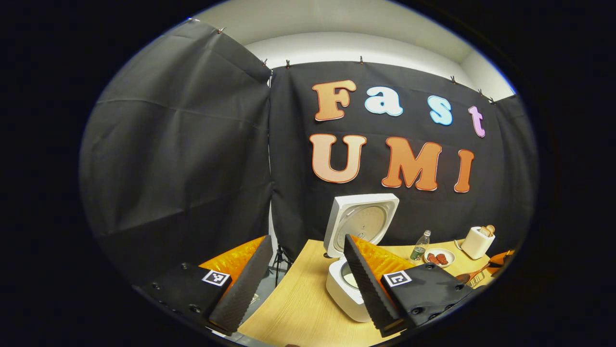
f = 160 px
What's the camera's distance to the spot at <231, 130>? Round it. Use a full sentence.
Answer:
The estimated depth of the spot at <231, 130> from the camera is 68 cm.
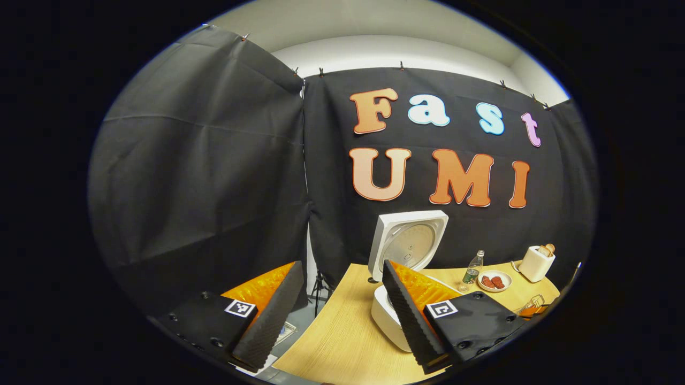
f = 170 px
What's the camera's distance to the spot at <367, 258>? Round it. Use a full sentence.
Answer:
The estimated depth of the spot at <367, 258> from the camera is 104 cm.
